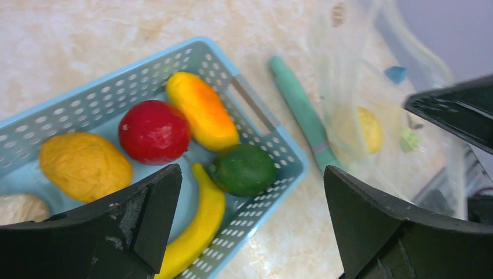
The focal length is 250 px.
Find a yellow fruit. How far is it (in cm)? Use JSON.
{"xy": [84, 165], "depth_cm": 22.9}
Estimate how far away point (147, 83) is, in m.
0.296
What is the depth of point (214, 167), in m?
0.286
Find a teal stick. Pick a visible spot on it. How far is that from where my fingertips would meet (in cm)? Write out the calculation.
Where the fingertips would meet: at (250, 172), depth ≈ 14.9 cm
Teal stick: at (288, 84), depth ≈ 40.7 cm
Ahead = object depth - fingertip depth = 40.7 - 14.9 = 25.8 cm
Right of the fingertips ≈ 6.2 cm
Down from the fingertips ≈ -10.8 cm
Distance = √(ahead² + right² + down²) = √(25.8² + 6.2² + (-10.8)²) = 28.6 cm
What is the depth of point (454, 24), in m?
0.545
